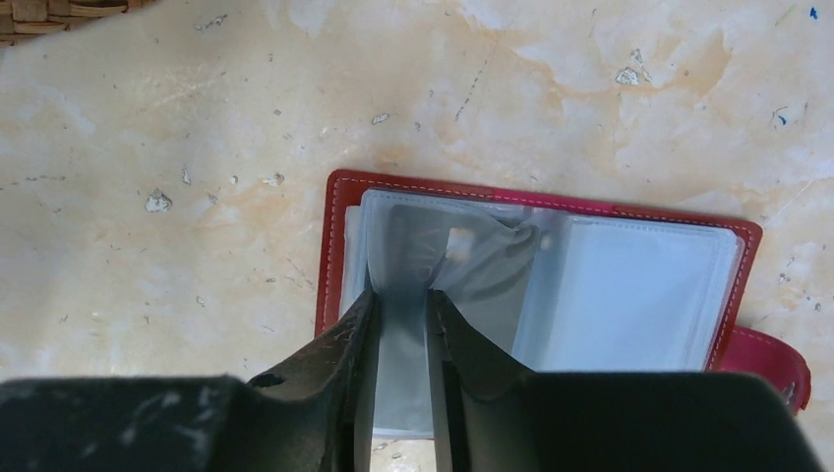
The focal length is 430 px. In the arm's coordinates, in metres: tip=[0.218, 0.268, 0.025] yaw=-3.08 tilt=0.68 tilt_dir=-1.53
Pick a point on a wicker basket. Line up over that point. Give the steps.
Wicker basket: at (32, 19)
Going straight down, the gripper lands at: (406, 293)
Offset right in the picture ~ -0.108 m
Offset up in the picture ~ 0.087 m
Picture right, in the arm's axes = (cos(yaw), sin(yaw)) = (cos(-3.08), sin(-3.08)) = (-0.998, -0.062)
Picture up, in the arm's axes = (-sin(yaw), cos(yaw)) = (0.062, -0.998)
Move = offset right * picture right + offset up * picture up = -0.108 * (-0.998, -0.062) + 0.087 * (0.062, -0.998) = (0.113, -0.080) m
New position = tip + move = (0.218, 0.268) + (0.113, -0.080) = (0.331, 0.188) m
Length of the move = sqrt(0.113**2 + (-0.080)**2) = 0.138 m
Lined up already (within 0.02 m)? 0.138 >= 0.02, so no
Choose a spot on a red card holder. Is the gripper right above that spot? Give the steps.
Red card holder: at (748, 351)
Going straight down, the gripper lands at: (406, 293)
Offset right in the picture ~ 0.135 m
Offset up in the picture ~ -0.025 m
Picture right, in the arm's axes = (cos(yaw), sin(yaw)) = (cos(-3.08), sin(-3.08)) = (-0.998, -0.062)
Picture up, in the arm's axes = (-sin(yaw), cos(yaw)) = (0.062, -0.998)
Move = offset right * picture right + offset up * picture up = 0.135 * (-0.998, -0.062) + (-0.025) * (0.062, -0.998) = (-0.136, 0.017) m
New position = tip + move = (0.218, 0.268) + (-0.136, 0.017) = (0.082, 0.285) m
Length of the move = sqrt((-0.136)**2 + 0.017**2) = 0.137 m
Lined up (within 0.02 m)? 0.137 >= 0.02, so no
